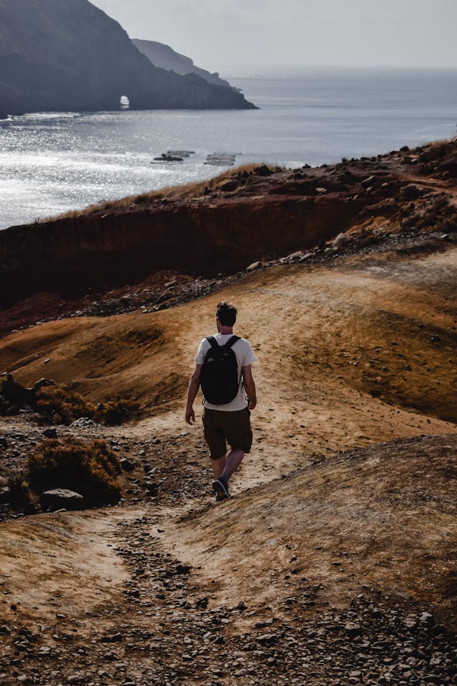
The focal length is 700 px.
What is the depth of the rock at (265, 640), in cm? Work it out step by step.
Opposite edges: (255, 640), (277, 638)
True span ≈ 18.0 cm
Span in pixels = √((277 − 255)² + (640 − 638)²) = 22 px
Depth = focal length × true span / span in pixels = 700 × 18.0 / 22 = 572.7 cm
